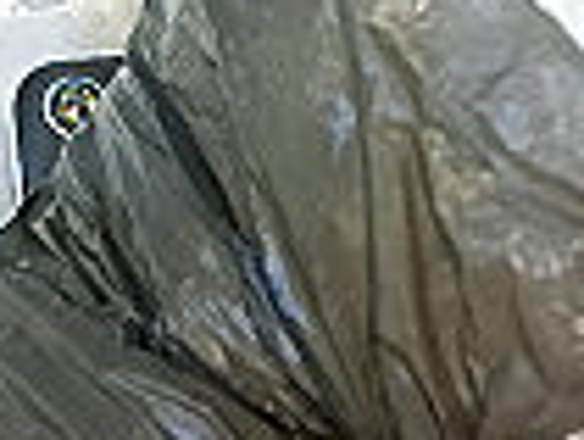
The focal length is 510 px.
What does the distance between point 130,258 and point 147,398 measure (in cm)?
4.2

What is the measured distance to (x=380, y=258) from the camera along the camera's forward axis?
0.124 m

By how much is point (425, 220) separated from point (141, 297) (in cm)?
8.2

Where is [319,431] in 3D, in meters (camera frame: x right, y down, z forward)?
(0.007, 0.055, 0.130)

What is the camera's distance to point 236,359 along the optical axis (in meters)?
0.131

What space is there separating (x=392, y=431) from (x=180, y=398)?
55 mm

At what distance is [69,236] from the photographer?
166 mm

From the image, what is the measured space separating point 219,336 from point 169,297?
0.018m

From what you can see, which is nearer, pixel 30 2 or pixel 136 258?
pixel 136 258

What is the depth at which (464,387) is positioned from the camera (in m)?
0.125

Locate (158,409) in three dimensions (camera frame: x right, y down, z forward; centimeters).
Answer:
(-3.4, 4.8, 12.8)

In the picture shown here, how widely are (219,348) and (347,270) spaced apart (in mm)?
40

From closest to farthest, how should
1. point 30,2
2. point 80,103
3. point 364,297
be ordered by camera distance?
1. point 364,297
2. point 80,103
3. point 30,2

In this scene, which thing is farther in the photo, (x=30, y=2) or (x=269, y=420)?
(x=30, y=2)

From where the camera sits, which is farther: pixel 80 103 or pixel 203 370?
pixel 80 103

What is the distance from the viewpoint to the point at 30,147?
50.7cm

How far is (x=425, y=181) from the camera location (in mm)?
127

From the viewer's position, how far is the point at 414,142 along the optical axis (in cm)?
12.9

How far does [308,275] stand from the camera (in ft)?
0.415

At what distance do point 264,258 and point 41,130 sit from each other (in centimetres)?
46.2

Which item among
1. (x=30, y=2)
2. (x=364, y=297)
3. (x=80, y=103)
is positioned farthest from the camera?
(x=30, y=2)

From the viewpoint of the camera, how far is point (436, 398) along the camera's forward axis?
12.5cm

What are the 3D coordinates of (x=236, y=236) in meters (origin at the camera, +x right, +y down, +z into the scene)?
(-0.015, 0.005, 0.136)
